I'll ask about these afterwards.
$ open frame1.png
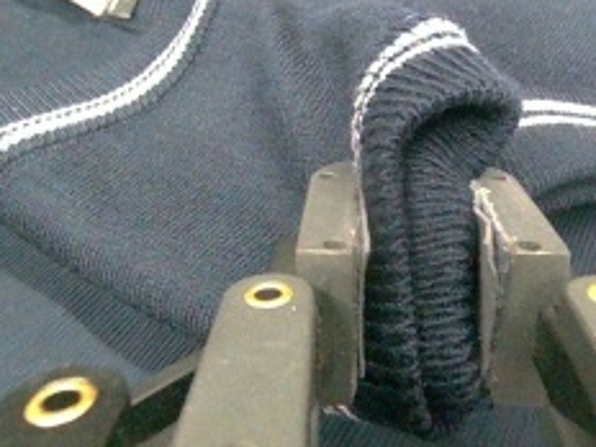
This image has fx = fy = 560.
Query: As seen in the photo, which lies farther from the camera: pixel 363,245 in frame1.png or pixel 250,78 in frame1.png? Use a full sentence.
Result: Seen from the camera, of pixel 363,245 in frame1.png and pixel 250,78 in frame1.png the further one is pixel 250,78 in frame1.png.
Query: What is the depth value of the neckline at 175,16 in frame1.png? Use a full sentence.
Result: The camera sees the neckline at 175,16 in frame1.png at a depth of 0.189 m.
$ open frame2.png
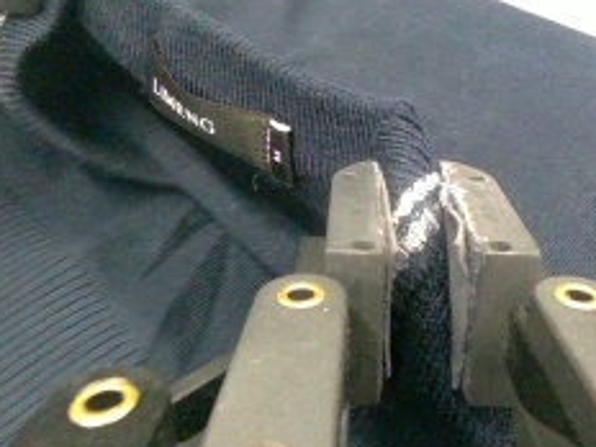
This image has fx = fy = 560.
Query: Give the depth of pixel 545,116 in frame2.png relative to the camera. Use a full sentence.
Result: The distance between the lens and pixel 545,116 in frame2.png is 0.238 m.
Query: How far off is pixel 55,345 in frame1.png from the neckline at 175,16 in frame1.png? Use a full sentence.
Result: In the real scene, the neckline at 175,16 in frame1.png and pixel 55,345 in frame1.png are separated by 0.110 m, point to point.
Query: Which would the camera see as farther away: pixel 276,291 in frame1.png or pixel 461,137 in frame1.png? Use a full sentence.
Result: Between pixel 276,291 in frame1.png and pixel 461,137 in frame1.png, the object deeper in the scene is pixel 461,137 in frame1.png.
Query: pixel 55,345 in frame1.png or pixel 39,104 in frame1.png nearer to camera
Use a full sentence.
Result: Of the two, pixel 55,345 in frame1.png and pixel 39,104 in frame1.png, the one nearest the camera is pixel 55,345 in frame1.png.
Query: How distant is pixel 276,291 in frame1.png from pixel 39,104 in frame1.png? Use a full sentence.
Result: The estimated distance from pixel 276,291 in frame1.png to pixel 39,104 in frame1.png is 0.126 m.
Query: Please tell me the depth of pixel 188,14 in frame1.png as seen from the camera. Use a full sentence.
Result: Measured from the camera, pixel 188,14 in frame1.png is 0.187 m away.
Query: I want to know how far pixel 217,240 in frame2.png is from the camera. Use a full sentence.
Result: The range from the camera to pixel 217,240 in frame2.png is 0.199 m.
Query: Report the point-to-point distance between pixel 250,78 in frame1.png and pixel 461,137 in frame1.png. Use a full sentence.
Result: The real-world distance between pixel 250,78 in frame1.png and pixel 461,137 in frame1.png is approximately 0.087 m.
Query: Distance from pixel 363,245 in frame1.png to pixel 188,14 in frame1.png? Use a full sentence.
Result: The vector from pixel 188,14 in frame1.png to pixel 363,245 in frame1.png has a length of 0.134 m.
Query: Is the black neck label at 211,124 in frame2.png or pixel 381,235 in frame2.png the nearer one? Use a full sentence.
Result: Comparing how far the black neck label at 211,124 in frame2.png and pixel 381,235 in frame2.png are from the camera, the nearer is pixel 381,235 in frame2.png.
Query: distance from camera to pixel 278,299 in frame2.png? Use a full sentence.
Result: The z-distance from the camera to pixel 278,299 in frame2.png is 0.072 m.
